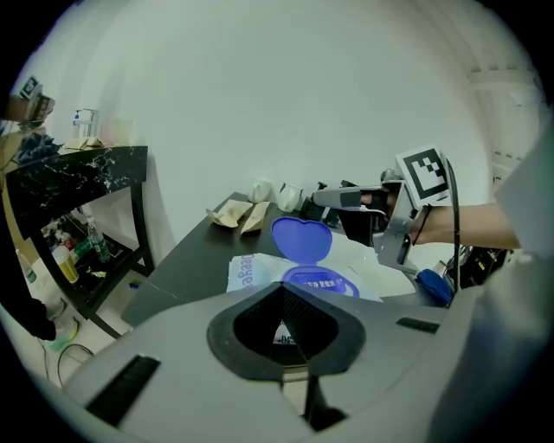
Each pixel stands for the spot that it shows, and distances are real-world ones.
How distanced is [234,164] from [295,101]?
0.309m

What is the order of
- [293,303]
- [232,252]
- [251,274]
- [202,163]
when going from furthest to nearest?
[202,163]
[232,252]
[251,274]
[293,303]

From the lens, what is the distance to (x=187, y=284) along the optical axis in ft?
0.381

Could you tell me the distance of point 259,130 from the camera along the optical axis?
38.8 centimetres

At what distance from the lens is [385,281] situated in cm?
27.6

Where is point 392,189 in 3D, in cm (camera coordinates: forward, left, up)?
(13.2, -14.4, 4.0)

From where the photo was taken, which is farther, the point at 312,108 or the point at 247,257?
the point at 312,108

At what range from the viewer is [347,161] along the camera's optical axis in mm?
440

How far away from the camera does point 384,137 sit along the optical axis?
0.387 meters

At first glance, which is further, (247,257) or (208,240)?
(208,240)

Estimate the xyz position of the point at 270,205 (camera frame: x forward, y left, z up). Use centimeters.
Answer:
(45.9, 2.8, 5.3)

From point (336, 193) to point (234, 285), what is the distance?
17.3cm

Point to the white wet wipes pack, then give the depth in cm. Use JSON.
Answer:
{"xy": [248, 269], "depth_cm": 14.1}

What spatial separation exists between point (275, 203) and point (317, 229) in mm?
297

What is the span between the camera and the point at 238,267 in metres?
0.146

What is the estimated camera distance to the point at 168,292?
98 millimetres

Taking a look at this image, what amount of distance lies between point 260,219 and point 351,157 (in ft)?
1.439

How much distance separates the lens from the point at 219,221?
21.7 centimetres
